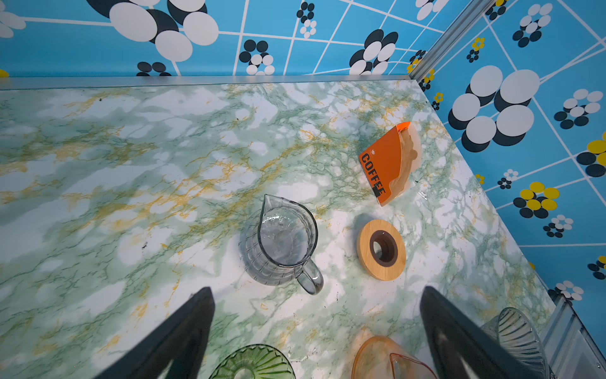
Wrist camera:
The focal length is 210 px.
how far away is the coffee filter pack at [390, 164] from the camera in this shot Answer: 41.5 cm
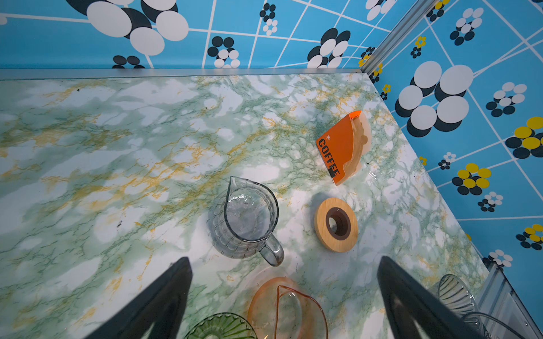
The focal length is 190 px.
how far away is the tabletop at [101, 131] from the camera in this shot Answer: 32.8 cm
